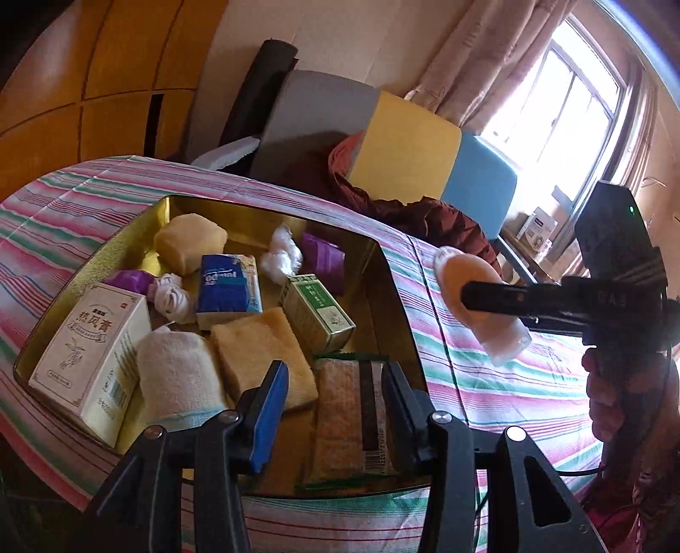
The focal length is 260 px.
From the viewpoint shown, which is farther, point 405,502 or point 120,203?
point 120,203

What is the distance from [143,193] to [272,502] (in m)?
0.463

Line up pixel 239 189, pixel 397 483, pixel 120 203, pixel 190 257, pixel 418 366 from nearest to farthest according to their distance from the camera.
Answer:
pixel 397 483, pixel 418 366, pixel 190 257, pixel 120 203, pixel 239 189

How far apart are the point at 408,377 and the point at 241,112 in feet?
3.731

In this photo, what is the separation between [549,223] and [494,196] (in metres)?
0.467

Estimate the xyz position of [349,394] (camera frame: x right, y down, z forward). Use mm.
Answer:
(11, 66, 169)

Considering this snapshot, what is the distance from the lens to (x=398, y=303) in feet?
0.752

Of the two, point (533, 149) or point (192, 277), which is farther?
point (533, 149)

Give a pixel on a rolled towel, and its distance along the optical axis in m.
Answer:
(179,383), 0.121 m

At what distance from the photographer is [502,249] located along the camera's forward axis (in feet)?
3.353

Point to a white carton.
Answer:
(92, 349)

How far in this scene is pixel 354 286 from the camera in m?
0.319

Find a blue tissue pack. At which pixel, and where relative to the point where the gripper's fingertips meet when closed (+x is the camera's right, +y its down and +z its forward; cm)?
(228,285), offset (-8.7, -4.4, 7.2)

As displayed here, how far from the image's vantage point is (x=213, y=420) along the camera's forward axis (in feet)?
0.232

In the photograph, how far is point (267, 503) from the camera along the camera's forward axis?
12.0 cm

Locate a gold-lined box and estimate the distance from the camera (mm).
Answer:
(385, 277), 271 mm

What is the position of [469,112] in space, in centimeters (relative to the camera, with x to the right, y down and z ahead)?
(61.7, -83.5, 84.8)

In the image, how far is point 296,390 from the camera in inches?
6.27

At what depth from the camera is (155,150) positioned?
78.0 cm

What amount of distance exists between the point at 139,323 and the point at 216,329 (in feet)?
0.190

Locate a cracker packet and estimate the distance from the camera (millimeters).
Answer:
(353, 409), 160 millimeters

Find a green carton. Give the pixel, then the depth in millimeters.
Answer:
(319, 315), 209 millimeters

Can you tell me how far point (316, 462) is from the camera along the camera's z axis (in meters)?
0.137
